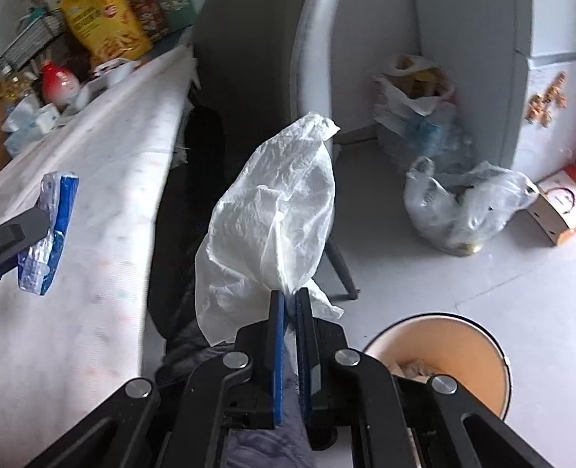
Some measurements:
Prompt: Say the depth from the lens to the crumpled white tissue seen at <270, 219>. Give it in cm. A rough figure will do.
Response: I'd estimate 13 cm.

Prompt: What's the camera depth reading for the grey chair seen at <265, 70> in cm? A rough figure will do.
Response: I'd estimate 53 cm.

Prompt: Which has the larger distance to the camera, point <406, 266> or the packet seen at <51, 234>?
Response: Point <406, 266> is further away.

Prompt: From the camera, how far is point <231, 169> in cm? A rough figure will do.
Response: Maybe 69 cm.

